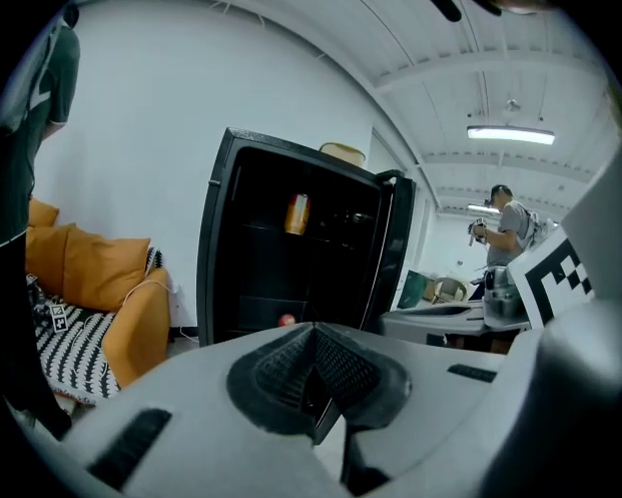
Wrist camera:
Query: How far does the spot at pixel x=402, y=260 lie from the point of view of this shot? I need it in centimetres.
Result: It's roughly 28.3 centimetres from the lens.
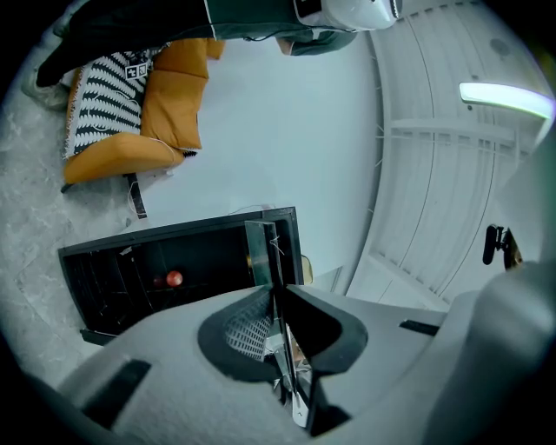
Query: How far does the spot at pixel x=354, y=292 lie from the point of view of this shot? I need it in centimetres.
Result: It's roughly 241.6 centimetres from the lens.
